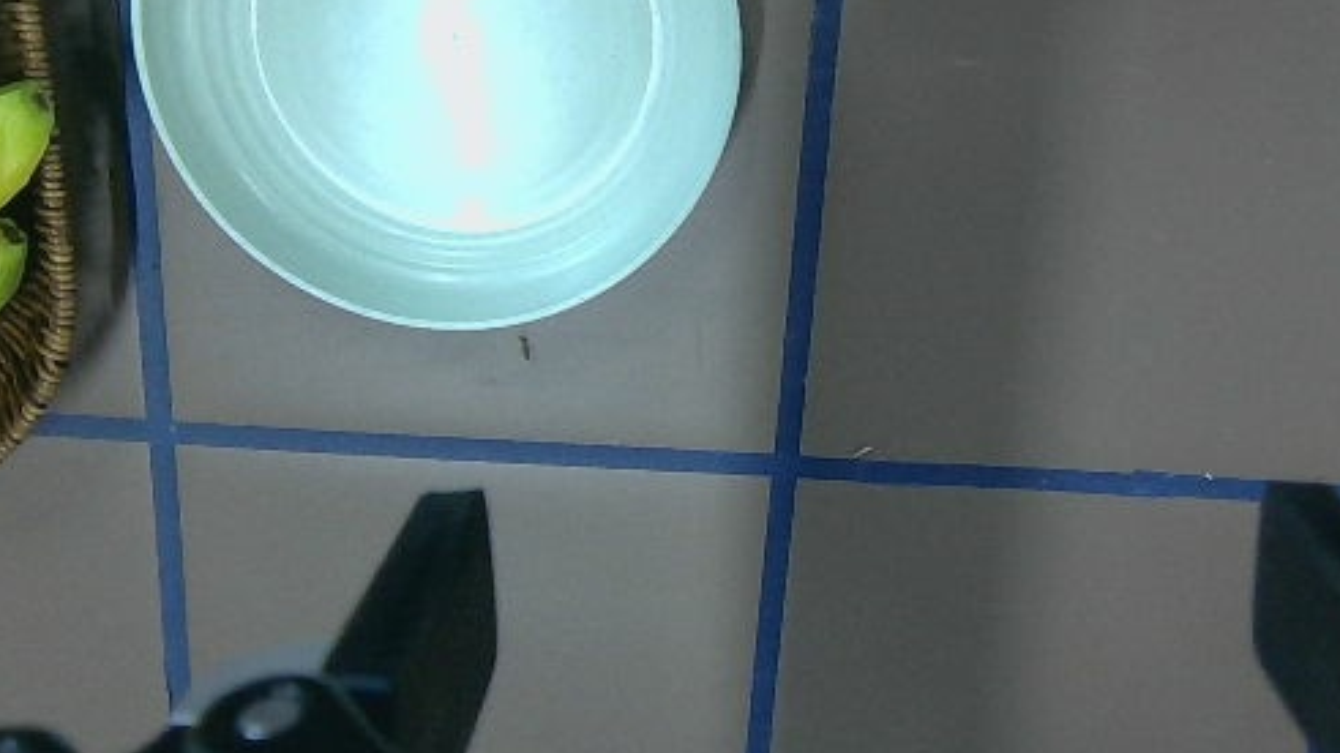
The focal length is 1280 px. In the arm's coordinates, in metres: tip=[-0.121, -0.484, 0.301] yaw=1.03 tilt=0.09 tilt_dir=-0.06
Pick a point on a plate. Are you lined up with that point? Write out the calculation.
Plate: pixel (440, 17)
Going straight down, the gripper lands at: (794, 70)
Gap right in the image ≈ -0.119 m
Gap up in the image ≈ 0.022 m
Image right, in the arm's axes = (cos(yaw), sin(yaw)) = (cos(1.03), sin(1.03)) = (0.515, 0.857)
Image up, in the arm's axes = (-sin(yaw), cos(yaw)) = (-0.857, 0.515)
Move = gap right × image right + gap up × image up = -0.119 × (0.515, 0.857) + 0.022 × (-0.857, 0.515) = (-0.080, -0.091) m
Goal = tip + move = (-0.121, -0.484) + (-0.080, -0.091) = (-0.201, -0.575) m
Distance to move = √((-0.080)² + (-0.091)²) = 0.121 m
Lined up (within 0.02 m)? 0.121 ≥ 0.02, so no
